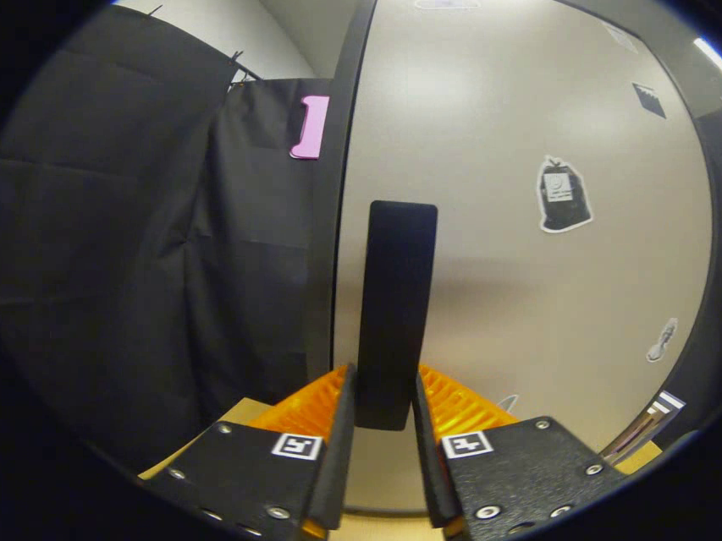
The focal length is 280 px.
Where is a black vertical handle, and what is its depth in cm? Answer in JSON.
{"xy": [401, 237], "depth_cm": 11.7}
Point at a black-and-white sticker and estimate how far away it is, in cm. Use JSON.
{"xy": [465, 445], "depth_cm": 5.6}
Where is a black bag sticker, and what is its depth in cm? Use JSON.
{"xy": [563, 199], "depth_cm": 13.2}
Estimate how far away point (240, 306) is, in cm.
78.1
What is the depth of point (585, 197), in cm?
13.1
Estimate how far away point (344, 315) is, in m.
0.14
